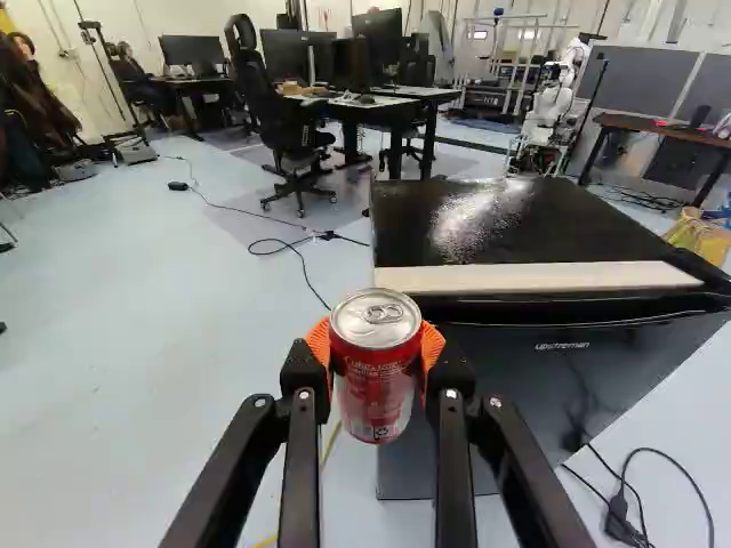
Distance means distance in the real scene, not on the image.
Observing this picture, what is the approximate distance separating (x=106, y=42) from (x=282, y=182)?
370.8cm

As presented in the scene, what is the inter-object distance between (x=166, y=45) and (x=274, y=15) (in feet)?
7.57

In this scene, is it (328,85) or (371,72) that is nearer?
(371,72)

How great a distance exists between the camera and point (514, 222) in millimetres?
467

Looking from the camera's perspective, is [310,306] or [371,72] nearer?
[310,306]

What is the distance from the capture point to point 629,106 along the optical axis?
2445 mm

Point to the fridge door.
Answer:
[538, 383]

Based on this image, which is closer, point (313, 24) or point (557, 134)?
point (557, 134)

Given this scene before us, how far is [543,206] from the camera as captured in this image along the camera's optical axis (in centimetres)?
51.6

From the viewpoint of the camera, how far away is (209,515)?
0.08 m

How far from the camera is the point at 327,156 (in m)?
3.20

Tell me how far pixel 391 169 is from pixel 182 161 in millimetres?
2787

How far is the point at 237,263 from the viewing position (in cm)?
171.2

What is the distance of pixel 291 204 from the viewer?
239.3 cm

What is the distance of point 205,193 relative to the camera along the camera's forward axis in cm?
256.4

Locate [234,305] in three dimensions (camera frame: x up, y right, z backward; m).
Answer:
(-0.101, -0.740, -1.429)

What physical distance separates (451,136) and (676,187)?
2.84 metres

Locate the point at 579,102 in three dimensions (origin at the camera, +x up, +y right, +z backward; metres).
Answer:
(1.742, 1.928, -2.515)

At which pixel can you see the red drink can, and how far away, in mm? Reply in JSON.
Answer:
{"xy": [379, 395], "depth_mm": 168}
